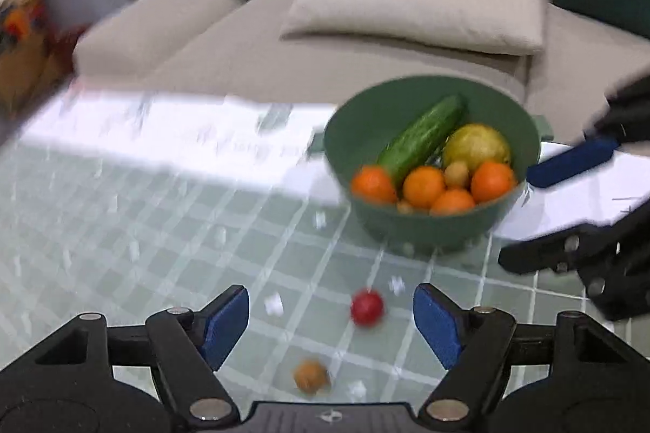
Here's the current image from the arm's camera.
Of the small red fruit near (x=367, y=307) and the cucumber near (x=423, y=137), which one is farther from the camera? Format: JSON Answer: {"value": "cucumber"}
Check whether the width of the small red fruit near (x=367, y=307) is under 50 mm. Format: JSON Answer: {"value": true}
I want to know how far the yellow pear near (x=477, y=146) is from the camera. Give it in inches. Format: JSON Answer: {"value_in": 14}
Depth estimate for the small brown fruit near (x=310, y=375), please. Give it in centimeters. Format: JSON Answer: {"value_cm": 27}
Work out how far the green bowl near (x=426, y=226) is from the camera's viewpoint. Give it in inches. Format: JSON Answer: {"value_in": 11}
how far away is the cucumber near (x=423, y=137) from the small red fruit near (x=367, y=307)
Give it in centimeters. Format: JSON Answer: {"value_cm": 17}
